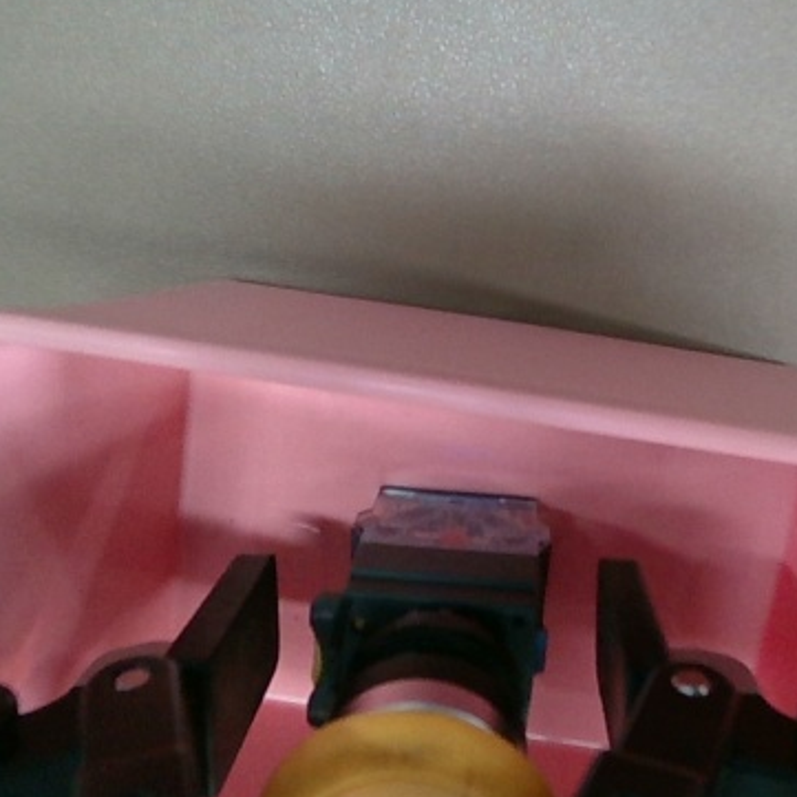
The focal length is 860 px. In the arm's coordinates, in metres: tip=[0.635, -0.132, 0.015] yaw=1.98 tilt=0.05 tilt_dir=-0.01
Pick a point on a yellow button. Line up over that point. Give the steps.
Yellow button: at (372, 764)
Going straight down, the gripper lands at: (448, 554)
Gap right in the image ≈ -0.003 m
Gap up in the image ≈ 0.013 m, after correcting for the viewing angle (in raw pixels, the point is below the landing spot)
Image right, in the arm's axes = (cos(yaw), sin(yaw)) = (cos(1.98), sin(1.98)) = (-0.398, 0.917)
Image up, in the arm's axes = (-sin(yaw), cos(yaw)) = (-0.917, -0.398)
Move = gap right × image right + gap up × image up = -0.003 × (-0.398, 0.917) + 0.013 × (-0.917, -0.398) = (-0.011, -0.008) m
Goal = tip + move = (0.635, -0.132) + (-0.011, -0.008) = (0.624, -0.140) m
Distance to move = √((-0.011)² + (-0.008)²) = 0.014 m
Lined up to begin with (within 0.02 m)? 0.014 < 0.02, so yes
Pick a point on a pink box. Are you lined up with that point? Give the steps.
Pink box: at (118, 444)
Going straight down, the gripper lands at: (448, 554)
Gap right in the image ≈ -0.054 m
Gap up in the image ≈ 0.036 m
Image right, in the arm's axes = (cos(yaw), sin(yaw)) = (cos(1.98), sin(1.98)) = (-0.398, 0.917)
Image up, in the arm's axes = (-sin(yaw), cos(yaw)) = (-0.917, -0.398)
Move = gap right × image right + gap up × image up = -0.054 × (-0.398, 0.917) + 0.036 × (-0.917, -0.398) = (-0.012, -0.064) m
Goal = tip + move = (0.635, -0.132) + (-0.012, -0.064) = (0.623, -0.196) m
Distance to move = √((-0.012)² + (-0.064)²) = 0.065 m
Lined up (within 0.02 m)? 0.065 ≥ 0.02, so no
